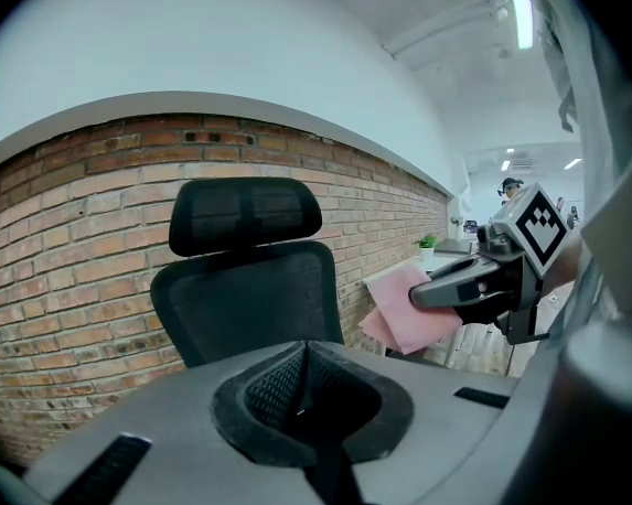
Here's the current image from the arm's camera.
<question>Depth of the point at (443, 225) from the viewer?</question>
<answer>The camera is 226.3 cm from the point at (443, 225).</answer>
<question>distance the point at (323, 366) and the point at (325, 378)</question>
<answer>0.8 cm or so.</answer>
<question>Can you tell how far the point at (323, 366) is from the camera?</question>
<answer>The depth is 8.5 cm.</answer>
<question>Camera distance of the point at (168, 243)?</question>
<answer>It's roughly 37.6 cm from the lens.</answer>
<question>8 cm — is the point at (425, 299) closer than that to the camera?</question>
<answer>no</answer>
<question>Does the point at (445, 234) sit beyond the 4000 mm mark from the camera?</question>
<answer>no</answer>
